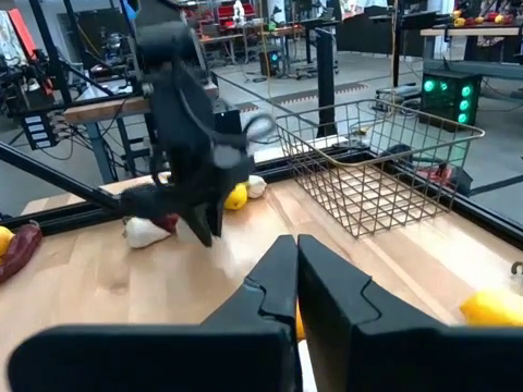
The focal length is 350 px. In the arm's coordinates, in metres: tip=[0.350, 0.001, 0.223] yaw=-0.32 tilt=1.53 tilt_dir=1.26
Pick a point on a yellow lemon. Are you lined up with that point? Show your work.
Yellow lemon: at (496, 308)
Where the gripper would land, going straight down: below the image
Gap right in the image ≈ 0.178 m
Gap up in the image ≈ 0.155 m
Image right, in the arm's axes = (cos(yaw), sin(yaw)) = (cos(-0.32), sin(-0.32)) = (0.949, -0.315)
Image up, in the arm's axes = (-sin(yaw), cos(yaw)) = (0.315, 0.949)
Move = gap right · image right + gap up · image up = 0.178 · (0.949, -0.315) + 0.155 · (0.315, 0.949) = (0.218, 0.091) m
New position = tip + move = (0.350, 0.001) + (0.218, 0.091) = (0.568, 0.092) m
Length of the move = √(0.218² + 0.091²) = 0.236 m
Lined up (within 0.02 m)? 0.236 ≥ 0.02, so no
